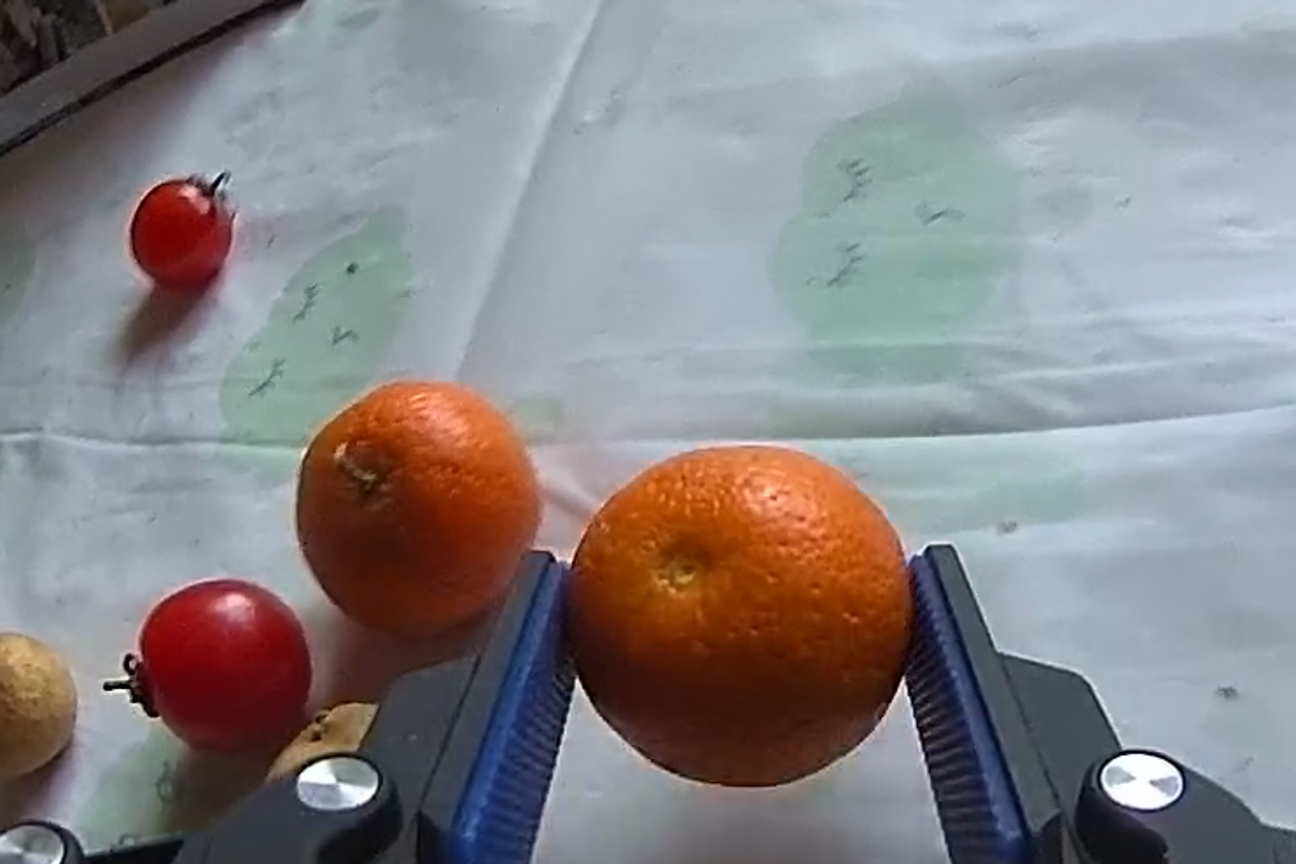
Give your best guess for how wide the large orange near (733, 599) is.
~3.6 centimeters
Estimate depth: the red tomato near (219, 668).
~14.3 centimeters
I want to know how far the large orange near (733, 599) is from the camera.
~10.4 centimeters
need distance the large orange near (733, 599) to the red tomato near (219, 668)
~9.2 centimeters
